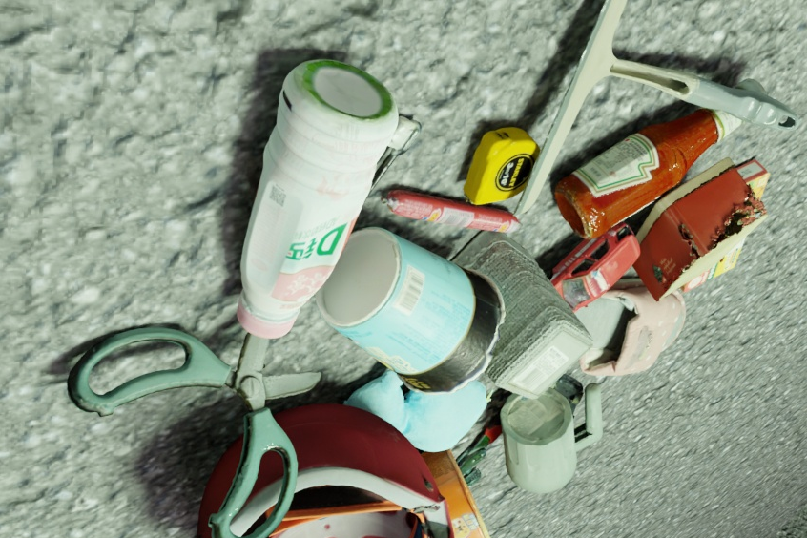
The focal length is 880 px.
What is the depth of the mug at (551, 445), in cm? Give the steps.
Opposite edges: (551, 389), (551, 492)
Physical size ≈ 11.6 cm
Size in the image = 492 - 389 = 103 px
Distance from the camera = focal length * physical size / size in the image = 880 * 11.6 / 103 = 99.1 cm
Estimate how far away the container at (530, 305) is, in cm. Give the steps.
Opposite edges: (458, 251), (556, 383)
Physical size ≈ 14.1 cm
Size in the image = sqrt((556 - 458)^2 + (383 - 251)^2) = 164 px
Distance from the camera = focal length * physical size / size in the image = 880 * 14.1 / 164 = 75.7 cm
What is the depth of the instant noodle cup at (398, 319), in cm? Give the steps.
Opposite edges: (326, 280), (491, 358)
Physical size ≈ 13.8 cm
Size in the image = sqrt((491 - 326)^2 + (358 - 280)^2) = 183 px
Distance from the camera = focal length * physical size / size in the image = 880 * 13.8 / 183 = 66.4 cm
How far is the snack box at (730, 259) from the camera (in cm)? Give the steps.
Opposite edges: (754, 158), (695, 288)
Physical size ≈ 15.7 cm
Size in the image = sqrt((754 - 695)^2 + (288 - 158)^2) = 143 px
Distance from the camera = focal length * physical size / size in the image = 880 * 15.7 / 143 = 96.6 cm
